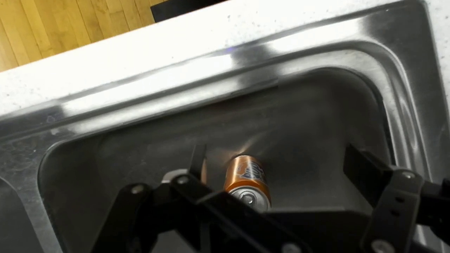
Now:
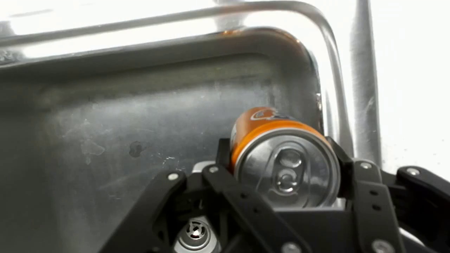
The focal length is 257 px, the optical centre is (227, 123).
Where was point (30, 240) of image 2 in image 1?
out of view
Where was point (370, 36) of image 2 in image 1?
[436, 64]
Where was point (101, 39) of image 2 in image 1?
[165, 102]
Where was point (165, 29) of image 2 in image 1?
[226, 84]
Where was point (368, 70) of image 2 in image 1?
[437, 98]
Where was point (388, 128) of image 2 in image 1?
out of view
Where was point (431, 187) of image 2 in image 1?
on the gripper
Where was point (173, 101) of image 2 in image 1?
[223, 132]
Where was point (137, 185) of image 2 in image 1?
hidden
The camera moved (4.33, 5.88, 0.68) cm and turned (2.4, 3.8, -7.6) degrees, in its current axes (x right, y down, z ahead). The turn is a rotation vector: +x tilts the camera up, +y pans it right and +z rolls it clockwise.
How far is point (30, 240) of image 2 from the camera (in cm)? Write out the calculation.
Match in image 1: out of view, so can't triangulate
Estimated depth ≈ 32.9 cm
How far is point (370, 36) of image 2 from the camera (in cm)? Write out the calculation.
Match in image 1: (436, 64)
Lens distortion: small
Corrected for the turn = (436, 64) rotated by (-2.4, -3.8, 7.6) degrees = (413, 103)
Disparity in y = 103 - 36 = 67 px
Pixels from centre = 103 - 123 = -20 px
Depth = (focal length · move down - pixels from centre · move ahead) / disparity = (257 · 5.88 - (-20) · 0.68) / 67 = (1511.16 - (-13.6)) / 67 = 1524.76 / 67 = 22.8 cm
